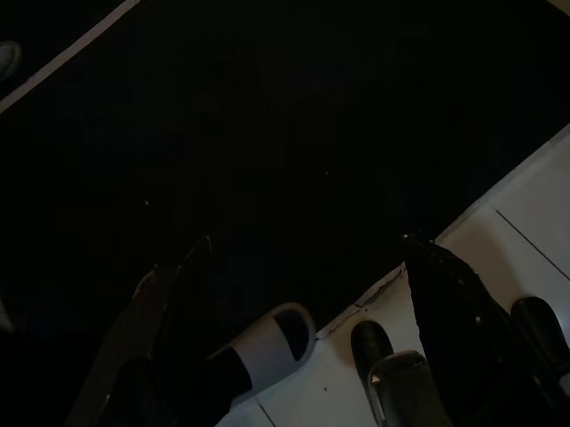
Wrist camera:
How far off is pixel (247, 330) from whoever took this picture? (Unit: cm) Tell me briefly.
Estimated at 65.6 cm.
What distance is there between pixel (247, 330) and pixel (553, 158)? (Unit: cm) Tell me briefly.
Roughly 65.7 cm in a straight line.
What's the range from the camera to pixel (249, 409)? (Unit: cm) Tell me briefly.
I'd say 63.5 cm.
Pixel (81, 57) or pixel (327, 380), farther from camera? Tell me briefly.
Pixel (81, 57) is the farther one.
I want to know how far pixel (269, 345) is from the camera. (Unit: cm) Tell me briefly.
Estimated at 62.8 cm.
Please report the distance between the lens and pixel (131, 72). (Unit: cm) Tell me briefly.
About 90.4 cm from the camera.
Give the 3D distance separating pixel (249, 409) and pixel (81, 57). (Unit: cm) Tell me briefly.
Around 92.6 cm.
From the camera, how far is pixel (553, 158)? (Unit: cm) Tell me briefly.
Depth: 68.4 cm.
